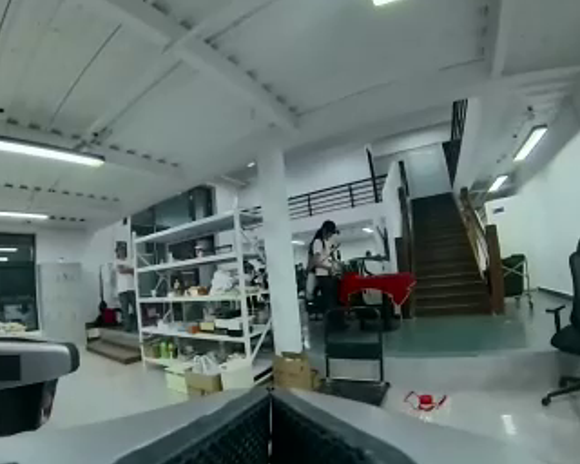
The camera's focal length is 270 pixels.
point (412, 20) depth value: 1.705 meters.
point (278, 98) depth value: 2.606 meters.
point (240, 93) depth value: 2.195 meters.
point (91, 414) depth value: 1.951 meters.
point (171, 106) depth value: 2.431 meters.
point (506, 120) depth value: 2.949 meters.
